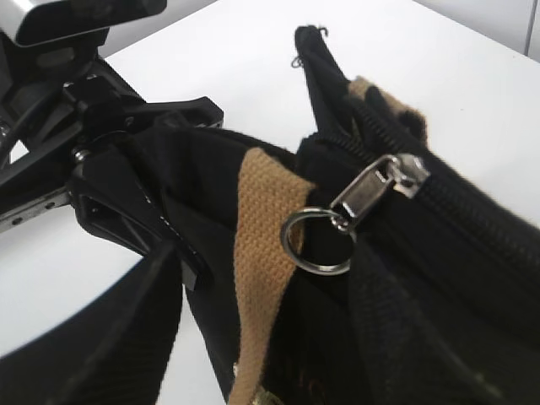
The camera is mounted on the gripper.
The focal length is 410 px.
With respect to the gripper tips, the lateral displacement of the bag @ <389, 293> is 2.6 centimeters to the right.
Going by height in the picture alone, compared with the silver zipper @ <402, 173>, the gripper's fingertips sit lower.
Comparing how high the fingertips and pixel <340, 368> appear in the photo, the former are higher.
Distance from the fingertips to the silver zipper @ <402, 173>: 5.0 centimeters.
